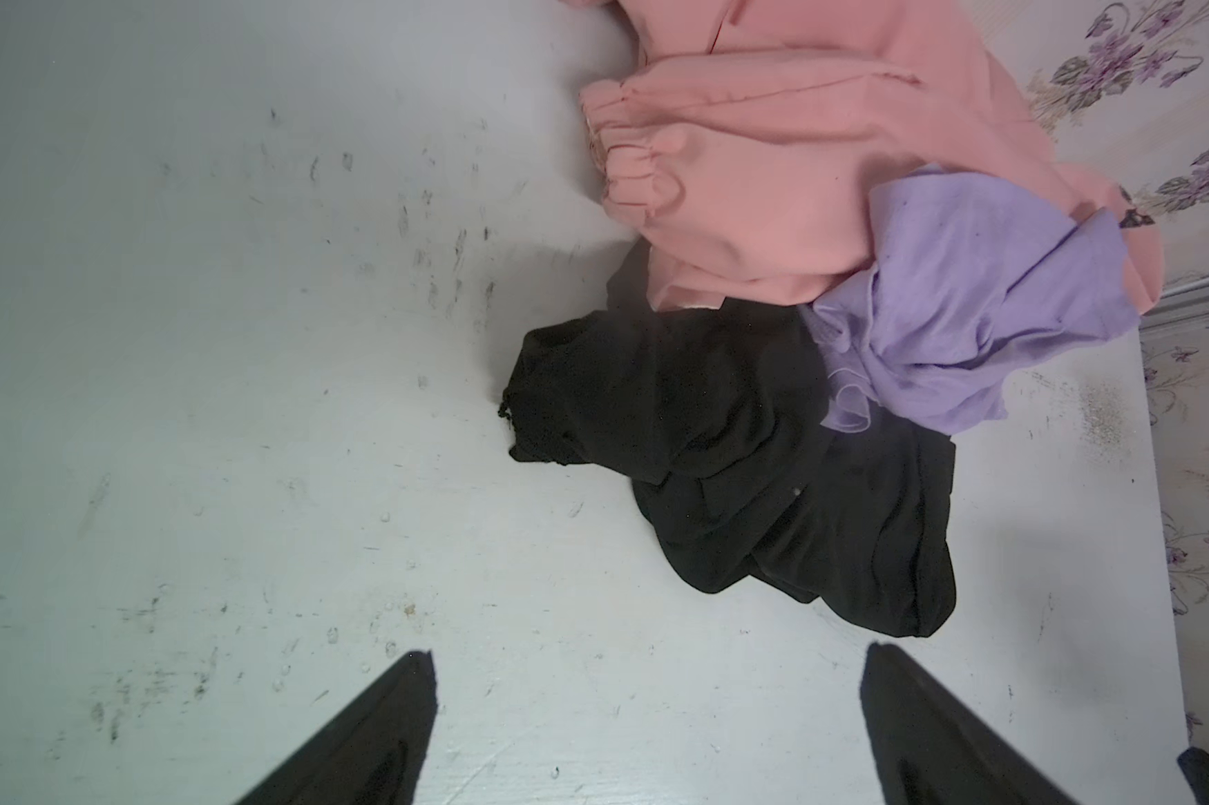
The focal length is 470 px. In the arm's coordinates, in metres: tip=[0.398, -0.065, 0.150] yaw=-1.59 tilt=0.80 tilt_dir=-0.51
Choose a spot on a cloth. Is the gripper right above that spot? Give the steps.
Cloth: pixel (988, 288)
Where the gripper would land: (518, 588)
Gap right in the image ≈ 0.253 m
Gap up in the image ≈ 0.158 m
Image right, in the arm's axes = (cos(yaw), sin(yaw)) = (cos(-1.59), sin(-1.59)) = (-0.019, -1.000)
Image up, in the arm's axes = (-sin(yaw), cos(yaw)) = (1.000, -0.019)
Move = gap right * image right + gap up * image up = 0.253 * (-0.019, -1.000) + 0.158 * (1.000, -0.019) = (0.153, -0.256) m
Goal = tip + move = (0.398, -0.065) + (0.153, -0.256) = (0.551, -0.321) m
Length of the move = sqrt(0.153^2 + (-0.256)^2) = 0.298 m
Lined up (within 0.02 m)? 0.298 >= 0.02, so no
